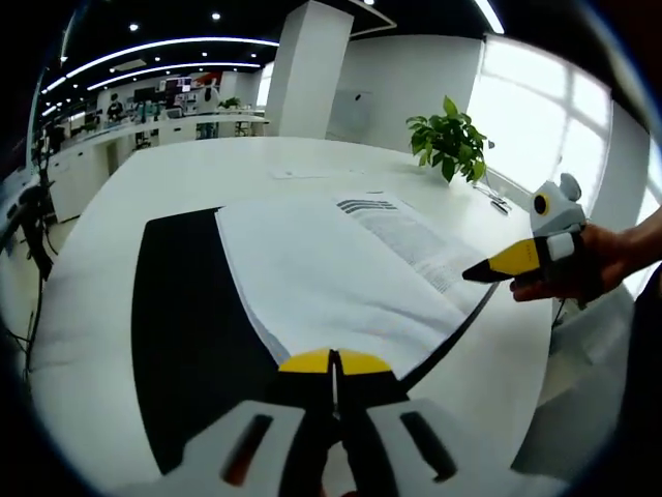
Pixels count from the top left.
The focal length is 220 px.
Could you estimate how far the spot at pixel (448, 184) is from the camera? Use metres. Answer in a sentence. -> The estimated depth of the spot at pixel (448, 184) from the camera is 0.85 metres.
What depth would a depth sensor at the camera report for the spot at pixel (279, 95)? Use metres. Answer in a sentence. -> From where the picture was taken, the spot at pixel (279, 95) is about 2.23 metres away.
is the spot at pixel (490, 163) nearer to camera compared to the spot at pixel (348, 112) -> yes
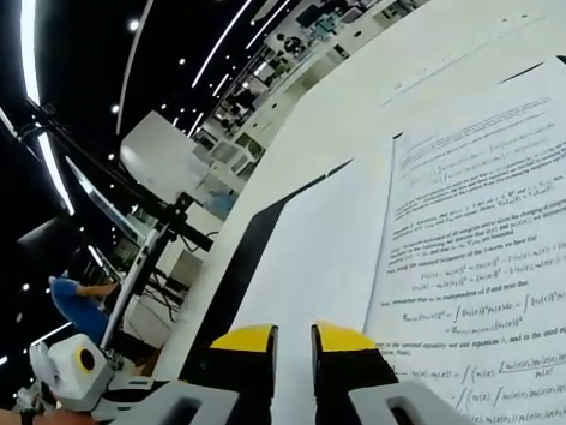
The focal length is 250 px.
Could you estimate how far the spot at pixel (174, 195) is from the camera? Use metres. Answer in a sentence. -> The estimated depth of the spot at pixel (174, 195) from the camera is 4.21 metres.
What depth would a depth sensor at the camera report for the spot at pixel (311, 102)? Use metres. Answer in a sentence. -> From where the picture was taken, the spot at pixel (311, 102) is about 0.73 metres away.
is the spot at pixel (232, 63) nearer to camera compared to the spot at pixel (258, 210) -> no
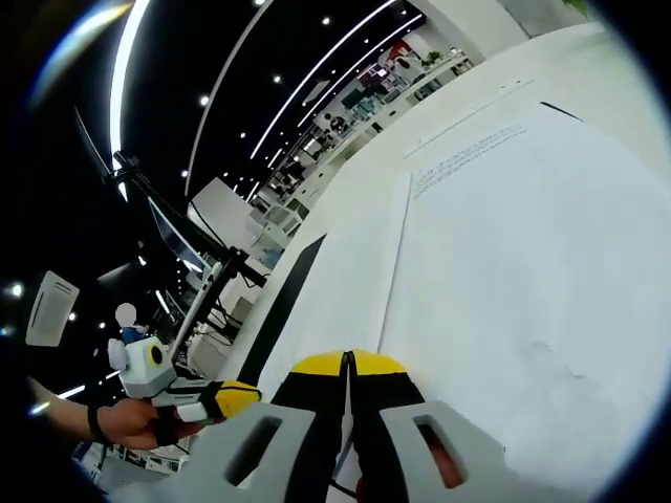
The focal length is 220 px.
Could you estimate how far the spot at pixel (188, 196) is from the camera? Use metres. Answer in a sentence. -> The estimated depth of the spot at pixel (188, 196) from the camera is 3.83 metres.
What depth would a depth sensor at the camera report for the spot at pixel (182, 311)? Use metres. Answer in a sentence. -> From where the picture was taken, the spot at pixel (182, 311) is about 1.08 metres away.
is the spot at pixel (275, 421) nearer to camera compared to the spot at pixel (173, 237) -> yes
